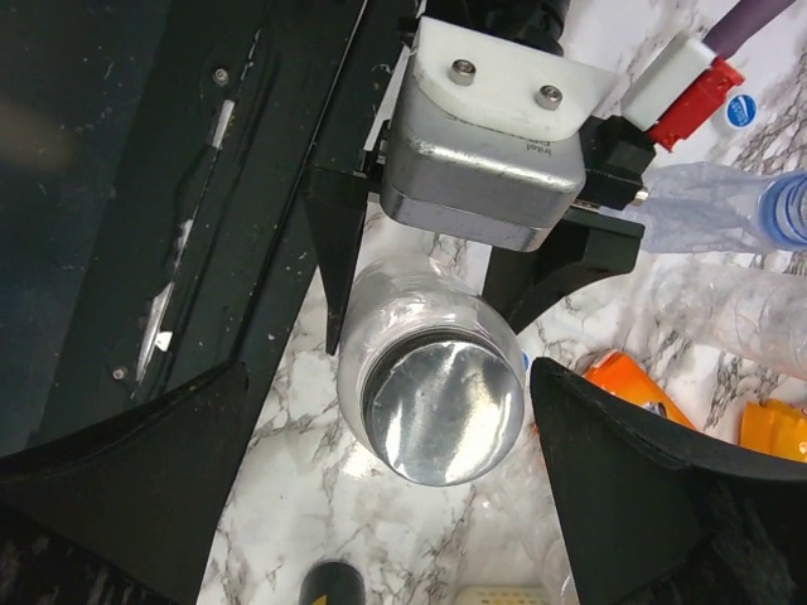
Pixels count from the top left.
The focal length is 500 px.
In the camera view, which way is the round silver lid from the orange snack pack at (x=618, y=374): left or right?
left
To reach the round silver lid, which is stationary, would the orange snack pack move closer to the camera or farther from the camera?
closer
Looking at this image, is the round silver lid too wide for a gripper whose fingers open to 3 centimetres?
Yes.
